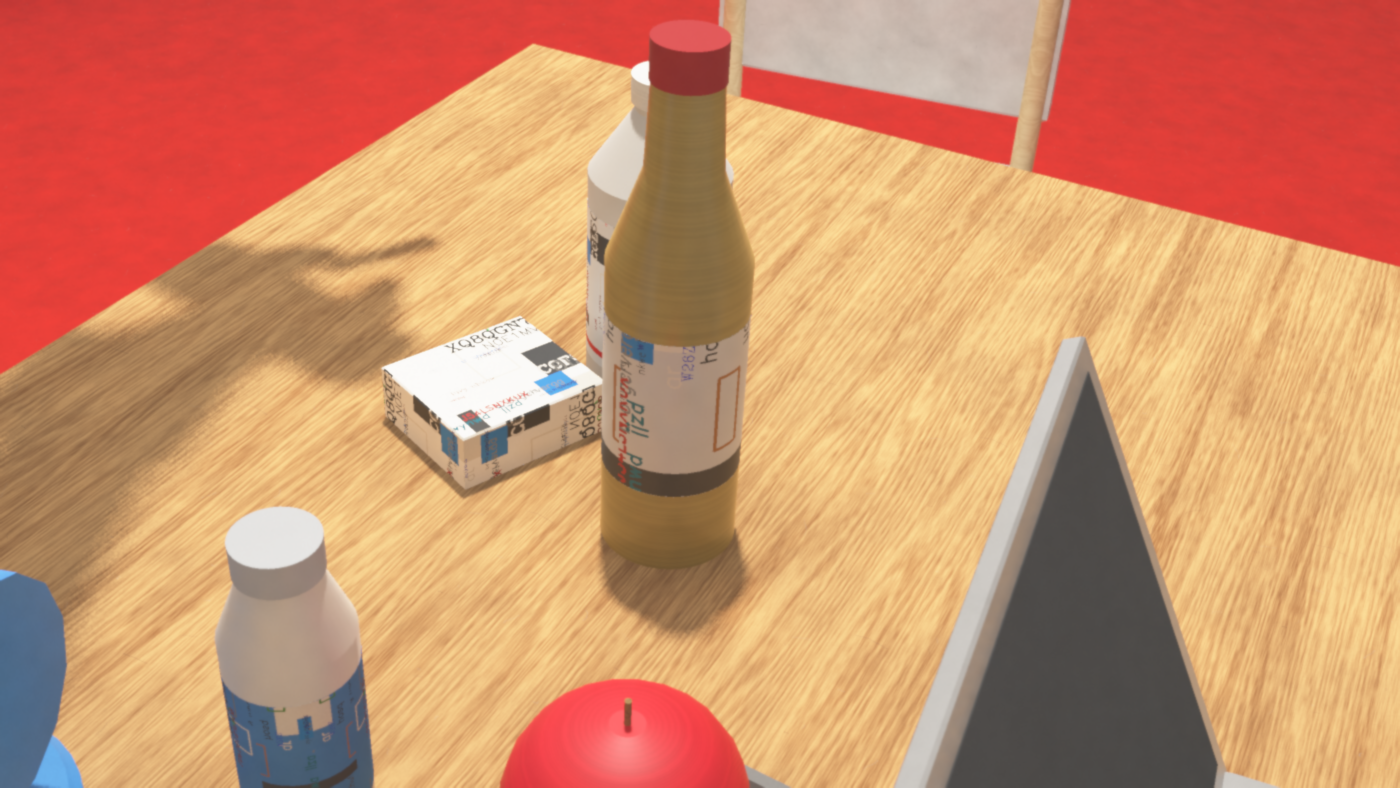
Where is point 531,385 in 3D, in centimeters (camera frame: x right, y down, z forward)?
(-7.9, -0.4, 74.6)

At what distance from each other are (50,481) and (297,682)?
0.895 feet

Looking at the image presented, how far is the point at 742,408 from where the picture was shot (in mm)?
666

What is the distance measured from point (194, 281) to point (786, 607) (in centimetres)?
39.3

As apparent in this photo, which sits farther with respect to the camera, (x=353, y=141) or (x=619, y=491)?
(x=353, y=141)

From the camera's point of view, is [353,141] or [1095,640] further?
[353,141]

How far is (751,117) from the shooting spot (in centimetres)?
106.4

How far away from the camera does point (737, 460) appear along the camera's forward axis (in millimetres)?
680

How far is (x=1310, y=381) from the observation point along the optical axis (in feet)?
2.736

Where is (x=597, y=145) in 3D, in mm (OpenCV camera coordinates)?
(-66, -159, 1019)

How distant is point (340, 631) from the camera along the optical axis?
513 mm

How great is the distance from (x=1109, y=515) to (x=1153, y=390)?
1.069 feet

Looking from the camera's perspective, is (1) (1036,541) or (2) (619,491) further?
(2) (619,491)

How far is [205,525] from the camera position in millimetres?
697

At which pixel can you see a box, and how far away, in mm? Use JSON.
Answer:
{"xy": [493, 400], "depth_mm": 734}

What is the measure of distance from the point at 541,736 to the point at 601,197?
0.978ft

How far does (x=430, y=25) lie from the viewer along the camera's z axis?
11.247 feet

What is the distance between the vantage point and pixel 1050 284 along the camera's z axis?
2.963 ft
